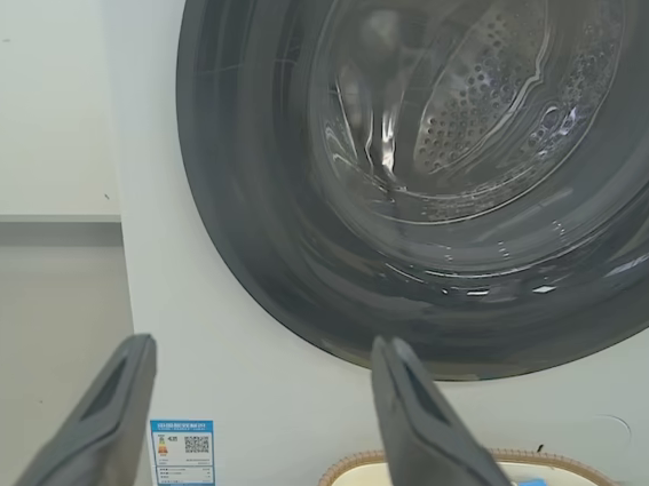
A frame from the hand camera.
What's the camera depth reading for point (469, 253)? 20.0in
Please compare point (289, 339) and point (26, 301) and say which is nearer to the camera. Point (289, 339)
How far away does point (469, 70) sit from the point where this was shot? 17.9in
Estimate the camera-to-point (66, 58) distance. 35.8in
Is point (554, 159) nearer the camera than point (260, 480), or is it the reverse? Point (554, 159)
